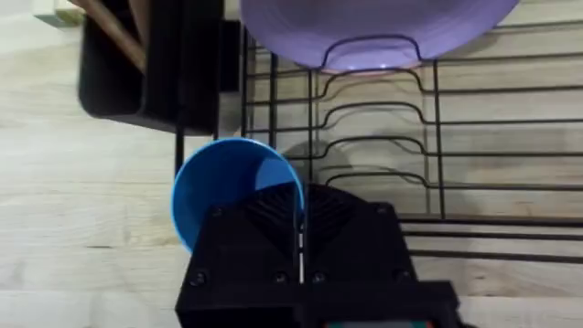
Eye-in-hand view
* **nearer of the spot at (509, 76) and the spot at (1, 248):** The spot at (509, 76)
* **the spot at (35, 139) rearward offset from the spot at (315, 28):** 11.3 cm
* **the purple plate at pixel (374, 26) distance to camera:** 26.6 cm
* **estimated depth of the spot at (116, 176):** 35.6 cm
* **the spot at (543, 88) z distance from camera:** 28.2 cm
* **Distance (the spot at (1, 248), the purple plate at pixel (374, 26)):** 45.2 cm
* **lens-to-spot at (420, 121) distance:** 30.0 cm
